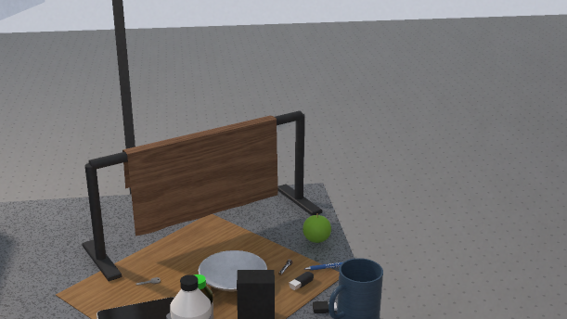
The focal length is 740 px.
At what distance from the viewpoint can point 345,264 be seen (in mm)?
1414

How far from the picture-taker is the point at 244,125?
1.657 meters

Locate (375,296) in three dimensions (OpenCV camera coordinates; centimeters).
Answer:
(17.0, 25.4, 137.3)

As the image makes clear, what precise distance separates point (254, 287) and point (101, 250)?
39.6 centimetres

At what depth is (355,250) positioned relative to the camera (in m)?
2.904

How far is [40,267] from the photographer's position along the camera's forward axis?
5.171ft

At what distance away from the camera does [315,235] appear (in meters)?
1.644

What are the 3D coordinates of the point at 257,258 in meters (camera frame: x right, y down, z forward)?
(-0.055, 0.210, 1.567)

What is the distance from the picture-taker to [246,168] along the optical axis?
1694mm

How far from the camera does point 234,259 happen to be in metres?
1.583

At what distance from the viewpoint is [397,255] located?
113.24 inches

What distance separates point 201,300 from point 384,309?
143.5cm

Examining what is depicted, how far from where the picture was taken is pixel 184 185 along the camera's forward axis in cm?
161.9

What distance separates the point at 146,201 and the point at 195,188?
11.7 cm

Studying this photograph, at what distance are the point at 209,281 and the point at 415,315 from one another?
1.220m

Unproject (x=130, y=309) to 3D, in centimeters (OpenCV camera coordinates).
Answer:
(-29.7, 29.1, 143.1)
